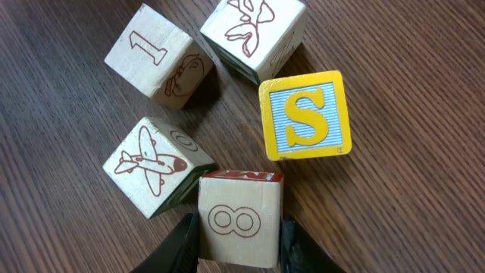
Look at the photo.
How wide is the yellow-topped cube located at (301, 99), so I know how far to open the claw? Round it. 3 cm.
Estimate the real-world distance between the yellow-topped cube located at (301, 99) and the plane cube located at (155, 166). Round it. 6 cm.
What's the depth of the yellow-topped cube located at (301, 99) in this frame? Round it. 9 cm.
